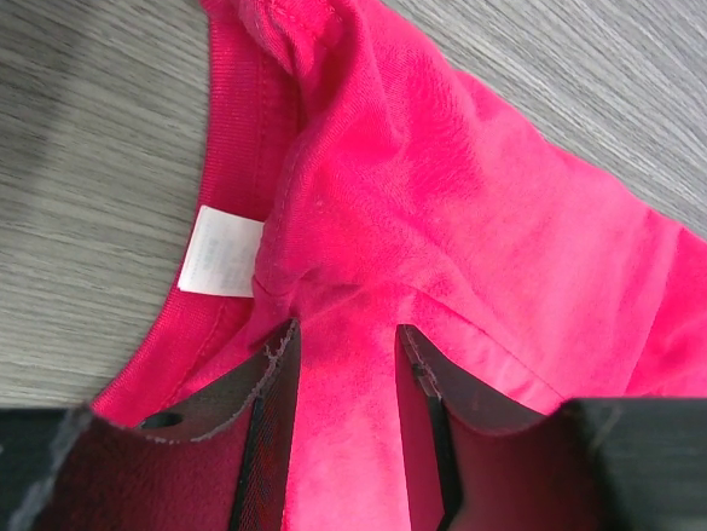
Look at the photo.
(1) I'd like the distance from the camera to the spot at pixel (238, 484).
Solution: 64 millimetres
(2) the depth at the spot at pixel (499, 22)?
Solution: 167 millimetres
(3) Find the distance between the spot at pixel (241, 76) and the spot at pixel (531, 205).
Solution: 114 millimetres
(4) From where this photo was taken, how far away is the spot at pixel (625, 189)?
Solution: 208 millimetres
(5) Depth to the spot at pixel (531, 205), please.
Solution: 181 millimetres
(6) How far from the camera would you say the spot at pixel (241, 76) is?
Solution: 136 millimetres
(7) Please verify whether the lens is less than 340 millimetres from the spot at pixel (426, 120).
Solution: yes
